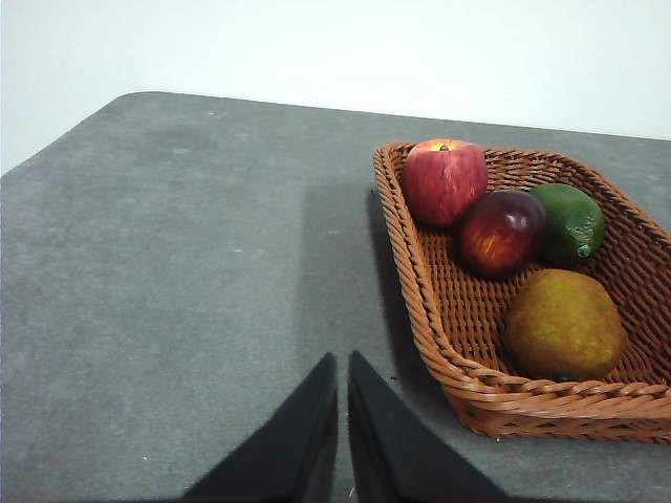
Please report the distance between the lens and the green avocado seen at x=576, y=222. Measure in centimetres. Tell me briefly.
Estimated at 34.4 cm.

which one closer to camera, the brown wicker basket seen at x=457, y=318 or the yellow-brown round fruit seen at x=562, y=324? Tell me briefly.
The yellow-brown round fruit is closest.

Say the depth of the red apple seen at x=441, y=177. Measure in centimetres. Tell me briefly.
The red apple seen at x=441, y=177 sits about 36.6 cm away.

